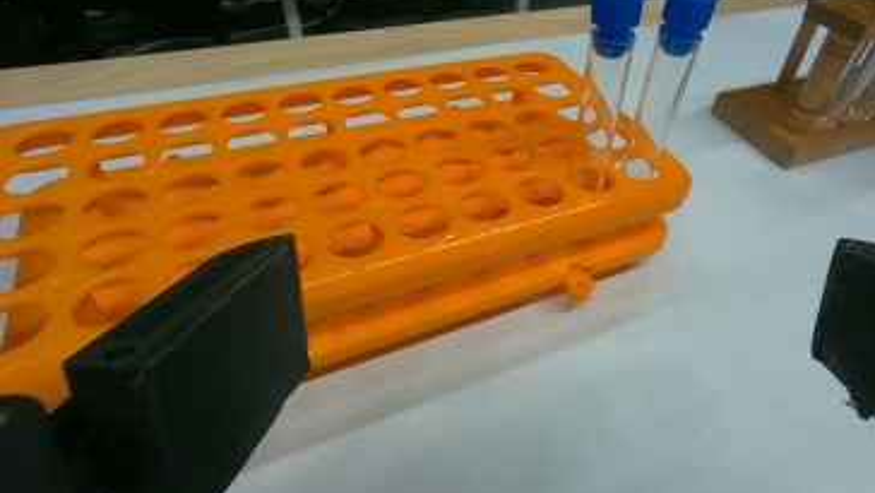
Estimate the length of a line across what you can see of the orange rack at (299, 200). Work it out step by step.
Real span ≈ 22.5 cm
Edge pixels: (15, 270), (689, 176)
Span in pixels = √((689 - 15)² + (270 - 176)²) = 681 px
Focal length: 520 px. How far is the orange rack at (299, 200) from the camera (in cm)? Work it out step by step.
Distance = focal length · real span / span in pixels = 520 · 22.5 / 681 = 17.2 cm
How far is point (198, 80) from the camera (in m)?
0.356
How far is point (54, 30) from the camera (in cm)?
136.3
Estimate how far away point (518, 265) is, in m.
0.195
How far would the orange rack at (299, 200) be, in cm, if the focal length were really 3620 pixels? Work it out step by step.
Distance = focal length · real span / span in pixels = 3620 · 22.5 / 681 = 119.6 cm
